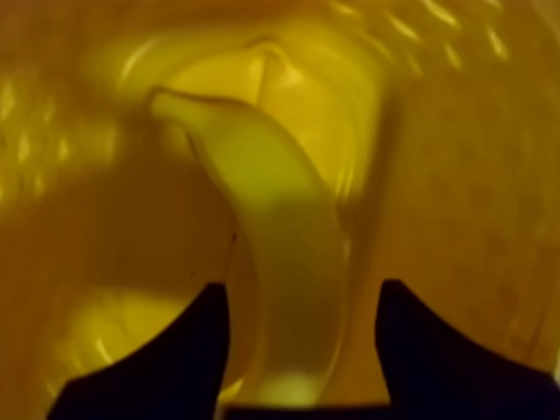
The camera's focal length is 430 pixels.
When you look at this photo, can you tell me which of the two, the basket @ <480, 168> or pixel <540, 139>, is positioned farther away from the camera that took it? The basket @ <480, 168>
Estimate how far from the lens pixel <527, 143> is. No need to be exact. 12 cm
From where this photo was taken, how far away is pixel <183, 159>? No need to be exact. 18 cm
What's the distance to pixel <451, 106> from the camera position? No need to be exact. 15 cm
